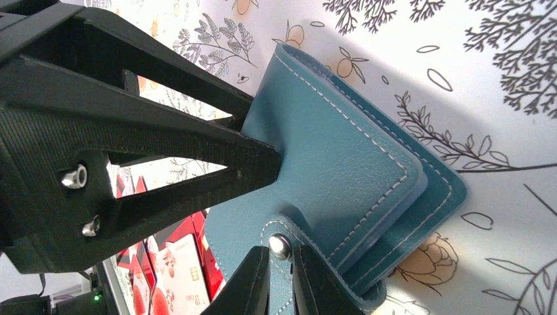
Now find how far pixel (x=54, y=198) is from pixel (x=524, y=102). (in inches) That's roughly 4.7 inches.
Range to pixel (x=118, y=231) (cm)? 9.5 centimeters, roughly.
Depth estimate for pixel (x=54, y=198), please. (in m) Somewhere near 0.074 meters.
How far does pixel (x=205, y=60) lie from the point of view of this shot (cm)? Its depth is about 17.6 centimeters.
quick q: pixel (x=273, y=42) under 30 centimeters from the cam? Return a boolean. true
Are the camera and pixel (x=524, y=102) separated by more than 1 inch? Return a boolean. true
